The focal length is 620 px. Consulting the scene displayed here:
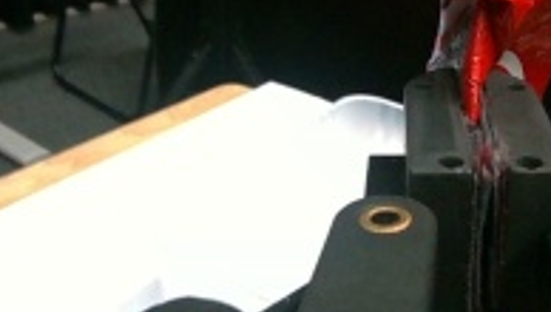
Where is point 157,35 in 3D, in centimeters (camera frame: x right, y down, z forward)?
(-29.6, -31.6, 167.6)

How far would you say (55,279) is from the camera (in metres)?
0.44

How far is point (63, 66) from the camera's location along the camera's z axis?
7.387ft

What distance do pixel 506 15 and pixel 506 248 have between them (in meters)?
0.04

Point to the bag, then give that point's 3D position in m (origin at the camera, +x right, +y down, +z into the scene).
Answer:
(543, 4), at (0.044, -0.025, 0.094)

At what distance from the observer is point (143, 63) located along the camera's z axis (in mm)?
2329

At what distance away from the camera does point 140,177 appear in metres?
0.55

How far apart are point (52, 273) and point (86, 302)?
37mm

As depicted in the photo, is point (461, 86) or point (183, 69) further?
point (183, 69)

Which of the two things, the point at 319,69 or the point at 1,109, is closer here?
the point at 319,69

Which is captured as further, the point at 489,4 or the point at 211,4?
the point at 211,4

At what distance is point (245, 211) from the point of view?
41.0cm

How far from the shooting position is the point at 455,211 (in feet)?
0.25

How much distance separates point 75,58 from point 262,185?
6.725ft

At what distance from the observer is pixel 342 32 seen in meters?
1.29

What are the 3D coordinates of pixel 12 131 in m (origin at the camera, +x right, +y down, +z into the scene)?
(-0.676, -0.071, 1.805)

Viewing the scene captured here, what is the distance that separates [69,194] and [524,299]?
0.48m

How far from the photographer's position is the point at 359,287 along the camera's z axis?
0.06 meters
